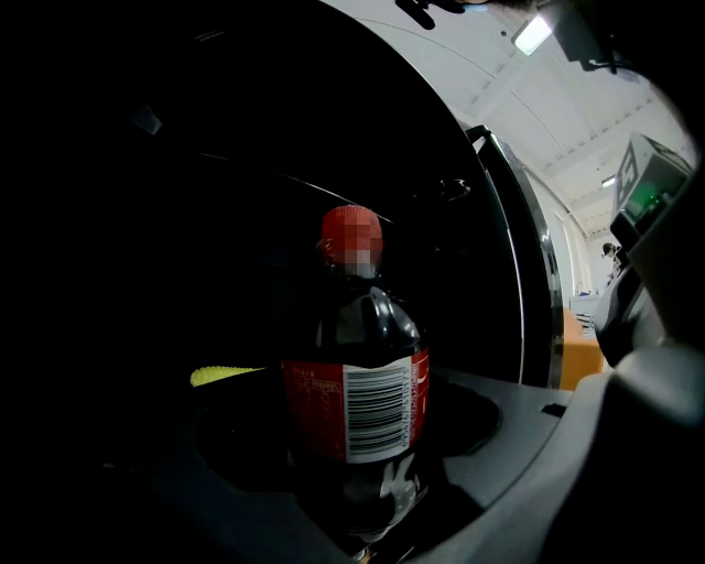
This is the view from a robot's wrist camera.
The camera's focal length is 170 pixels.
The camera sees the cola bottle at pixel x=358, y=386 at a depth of 0.076 m.
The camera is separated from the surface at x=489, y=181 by 0.176 m.
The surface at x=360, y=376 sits 0.077 m from the camera.
